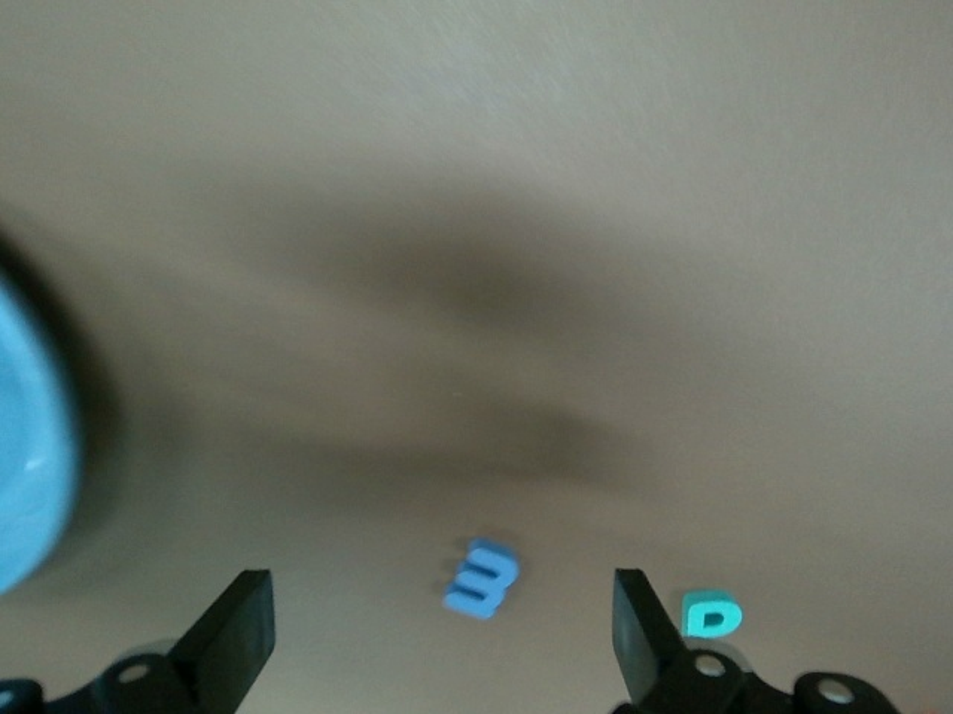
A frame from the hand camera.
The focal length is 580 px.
required end effector move to reach the blue plate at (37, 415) - 0.158 metres left, 0.038 metres up, 0.056 metres forward
